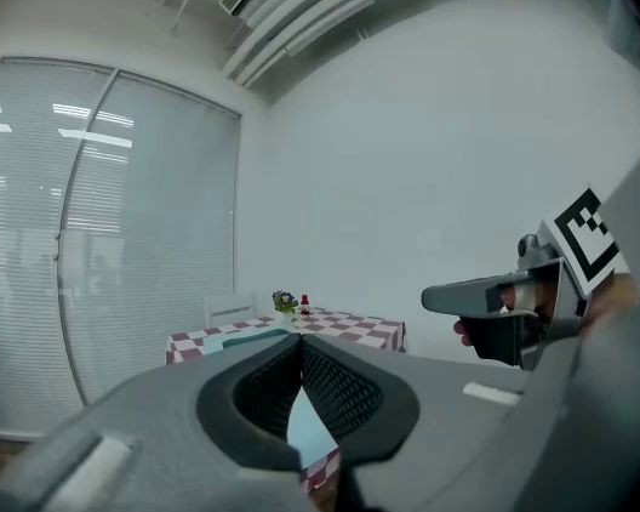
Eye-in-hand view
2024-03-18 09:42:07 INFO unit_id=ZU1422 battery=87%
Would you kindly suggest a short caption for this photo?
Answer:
Gripper view of a table in a white-walled room
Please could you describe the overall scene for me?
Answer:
A gripper with dark jaws fills the foreground, facing a table with a red-and-white checked covering and a small plant on it. A hand holds another gripper with a black-and-white marker on the right. Behind are a plain white wall and large glass panels with blinds.
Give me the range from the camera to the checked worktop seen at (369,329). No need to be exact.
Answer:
71cm
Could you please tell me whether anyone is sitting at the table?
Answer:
No, nobody is.
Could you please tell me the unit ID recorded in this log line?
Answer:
ZU1422
